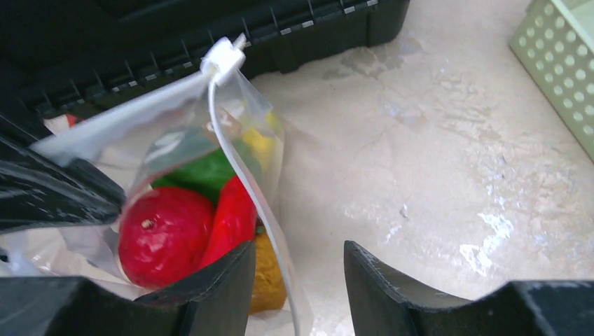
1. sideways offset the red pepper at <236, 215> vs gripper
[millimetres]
42 millimetres left
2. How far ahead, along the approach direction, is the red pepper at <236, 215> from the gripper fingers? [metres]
0.051 metres
